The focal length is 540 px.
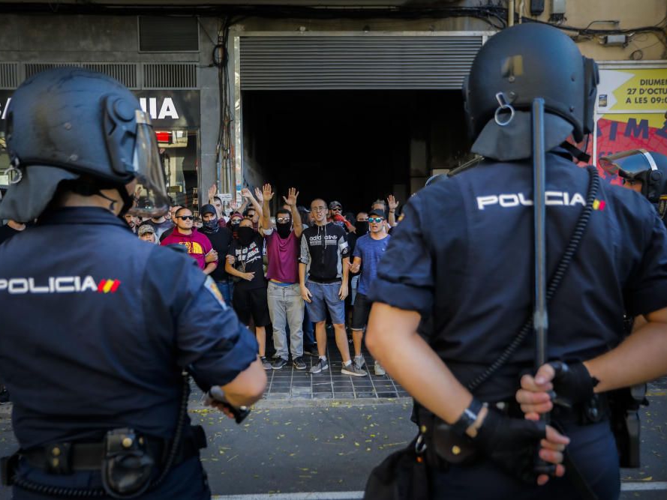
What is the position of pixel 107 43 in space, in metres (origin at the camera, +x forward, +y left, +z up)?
(9.86, 4.14, 3.79)

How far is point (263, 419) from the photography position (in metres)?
5.24

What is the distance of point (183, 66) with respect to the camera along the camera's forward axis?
997 cm

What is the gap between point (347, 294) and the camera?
693cm

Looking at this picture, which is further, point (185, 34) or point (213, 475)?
point (185, 34)

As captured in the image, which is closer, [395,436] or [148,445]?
[148,445]

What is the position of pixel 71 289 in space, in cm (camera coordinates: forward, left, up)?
(154, 75, -11)

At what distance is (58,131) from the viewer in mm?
1633

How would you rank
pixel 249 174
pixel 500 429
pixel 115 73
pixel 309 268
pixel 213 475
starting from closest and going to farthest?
1. pixel 500 429
2. pixel 213 475
3. pixel 309 268
4. pixel 115 73
5. pixel 249 174

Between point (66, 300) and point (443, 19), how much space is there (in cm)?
1019

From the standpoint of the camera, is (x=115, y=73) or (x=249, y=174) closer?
(x=115, y=73)

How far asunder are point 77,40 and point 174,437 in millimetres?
10166

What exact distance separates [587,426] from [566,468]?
154mm

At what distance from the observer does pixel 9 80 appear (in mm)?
9808

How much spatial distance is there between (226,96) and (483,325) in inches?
368

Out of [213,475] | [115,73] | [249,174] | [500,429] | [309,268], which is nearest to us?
[500,429]

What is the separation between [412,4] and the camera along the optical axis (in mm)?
10003

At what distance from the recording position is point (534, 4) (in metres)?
10.0

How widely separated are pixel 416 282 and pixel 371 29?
380 inches

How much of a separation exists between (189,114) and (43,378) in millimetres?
9142

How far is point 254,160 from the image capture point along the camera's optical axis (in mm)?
12965

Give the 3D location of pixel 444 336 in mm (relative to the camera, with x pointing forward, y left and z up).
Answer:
(1609, -331, -258)

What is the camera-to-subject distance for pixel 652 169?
4.33 m
